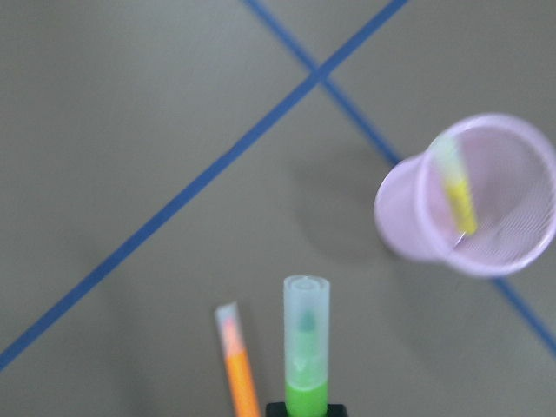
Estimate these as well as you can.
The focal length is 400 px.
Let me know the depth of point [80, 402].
31.9 cm.

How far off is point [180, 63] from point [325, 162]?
15.2 cm.

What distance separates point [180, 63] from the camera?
35.0 cm.

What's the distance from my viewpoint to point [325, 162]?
34.7 cm.

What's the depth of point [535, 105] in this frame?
36.0 cm.

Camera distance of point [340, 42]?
35.7 cm.

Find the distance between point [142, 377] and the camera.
32.3 cm.

